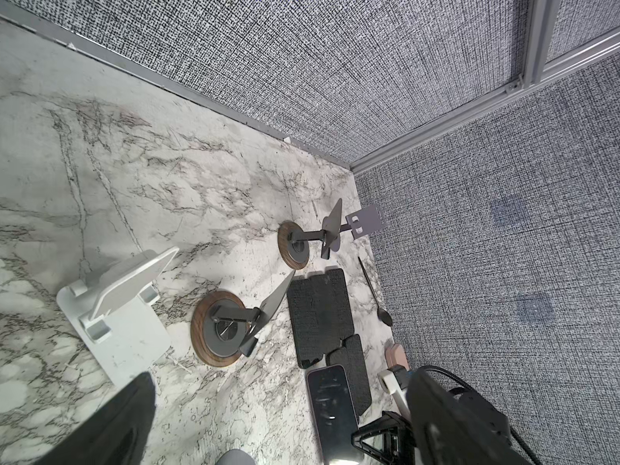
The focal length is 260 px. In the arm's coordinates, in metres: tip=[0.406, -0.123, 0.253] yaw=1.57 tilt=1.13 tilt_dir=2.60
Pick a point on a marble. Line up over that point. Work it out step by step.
Marble: at (61, 167)
Where the gripper would land: (88, 375)
Offset right in the picture ≈ -0.070 m
Offset up in the picture ≈ 0.184 m
Picture right, in the arm's axes = (cos(yaw), sin(yaw)) = (cos(1.57), sin(1.57)) = (0.001, 1.000)
Picture up, in the arm's axes = (-sin(yaw), cos(yaw)) = (-1.000, 0.001)
Move = offset right * picture right + offset up * picture up = -0.070 * (0.001, 1.000) + 0.184 * (-1.000, 0.001) = (-0.184, -0.070) m
Goal = tip + move = (0.406, -0.123) + (-0.184, -0.070) = (0.222, -0.193) m
Length of the move = sqrt((-0.184)^2 + (-0.070)^2) = 0.197 m
Lined up already (within 0.02 m)? 0.197 >= 0.02, so no
